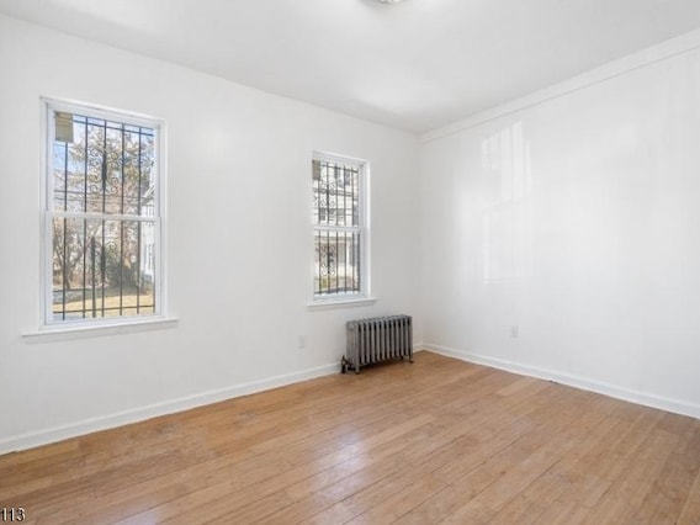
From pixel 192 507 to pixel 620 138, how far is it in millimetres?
4035

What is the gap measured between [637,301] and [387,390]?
2.25 meters

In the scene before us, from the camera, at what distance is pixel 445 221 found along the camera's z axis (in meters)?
4.69

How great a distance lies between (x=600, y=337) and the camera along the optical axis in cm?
334

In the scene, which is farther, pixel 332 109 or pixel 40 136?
pixel 332 109

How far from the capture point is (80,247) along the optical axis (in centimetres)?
284

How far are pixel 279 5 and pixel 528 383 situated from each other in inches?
147

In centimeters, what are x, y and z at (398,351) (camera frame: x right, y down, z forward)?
(56, 103, 435)

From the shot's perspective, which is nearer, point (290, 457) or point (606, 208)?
point (290, 457)

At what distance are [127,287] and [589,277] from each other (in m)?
3.97

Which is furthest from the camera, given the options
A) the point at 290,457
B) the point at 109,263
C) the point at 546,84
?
the point at 546,84

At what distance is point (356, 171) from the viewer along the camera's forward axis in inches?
177

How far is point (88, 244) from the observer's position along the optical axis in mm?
2866

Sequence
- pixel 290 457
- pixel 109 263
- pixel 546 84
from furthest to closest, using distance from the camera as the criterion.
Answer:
pixel 546 84 > pixel 109 263 > pixel 290 457

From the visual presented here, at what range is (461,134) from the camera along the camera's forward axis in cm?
447

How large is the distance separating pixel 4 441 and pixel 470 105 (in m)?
4.77

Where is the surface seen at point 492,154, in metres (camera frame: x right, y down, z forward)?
(1.57, -1.19, 4.16)

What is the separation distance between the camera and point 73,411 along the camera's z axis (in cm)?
269

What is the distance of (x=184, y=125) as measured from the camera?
3.16m

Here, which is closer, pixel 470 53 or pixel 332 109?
pixel 470 53

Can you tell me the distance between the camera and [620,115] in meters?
3.18

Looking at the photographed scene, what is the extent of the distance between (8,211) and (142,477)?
6.24 ft

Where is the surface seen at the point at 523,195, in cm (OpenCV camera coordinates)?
(179, -69, 389)
